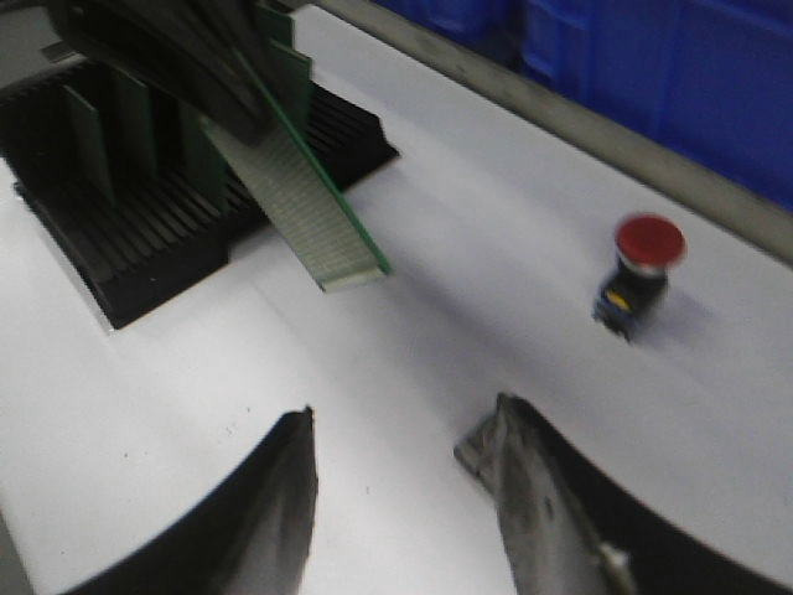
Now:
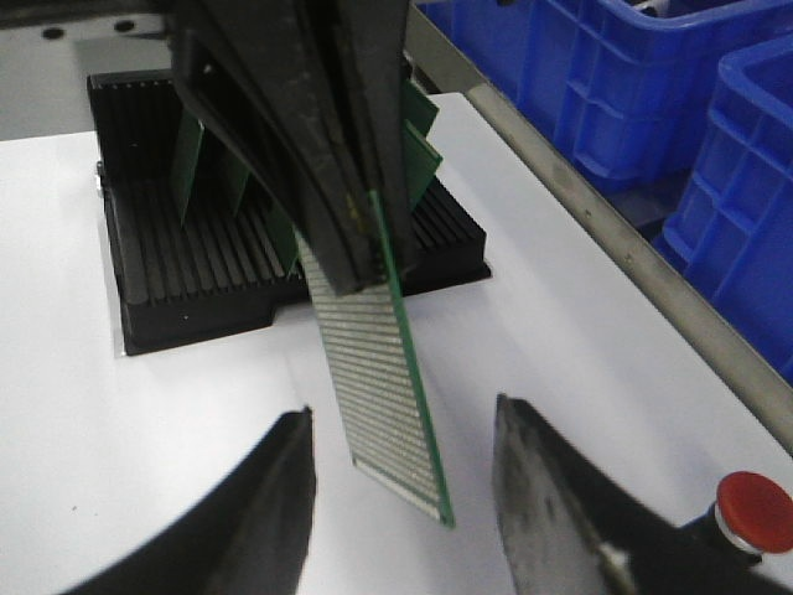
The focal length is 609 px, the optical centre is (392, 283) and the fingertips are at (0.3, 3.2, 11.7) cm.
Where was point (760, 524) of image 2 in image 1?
[654, 249]
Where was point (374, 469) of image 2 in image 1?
[337, 279]
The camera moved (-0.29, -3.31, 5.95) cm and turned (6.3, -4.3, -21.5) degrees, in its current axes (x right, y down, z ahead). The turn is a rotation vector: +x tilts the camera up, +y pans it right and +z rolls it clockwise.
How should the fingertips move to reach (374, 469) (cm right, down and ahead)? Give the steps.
Match in image 1: (337, 279)
Lens distortion: small
Without the rotation = (337, 279) rotated by (-6.3, 4.3, 21.5) degrees = (375, 333)
Shift in y = 333 - 469 = -136 px
Pixels from centre = 333 - 283 = 50 px
Depth = (focal length * move down - pixels from centre * move ahead) / shift = (609 * (-3.31) - 50 * 5.95) / (-136) = (-2015.79 - 297.5) / (-136) = -2313.29 / (-136) = 17.0 cm
Right of the camera = (x - centre x) * depth / focal length = (374 - 392) * 17.0 / 609 = -0.5 cm
Down from the camera = (y - centre y) * depth / focal length = (469 - 283) * 17.0 / 609 = 5.2 cm
Offset = (right, down, depth) - fingertips = (-0.5, 5.2, 17.0) - (0.3, 3.2, 11.7) = (-0.8, 2.0, 5.3) cm
Between the fingers? no
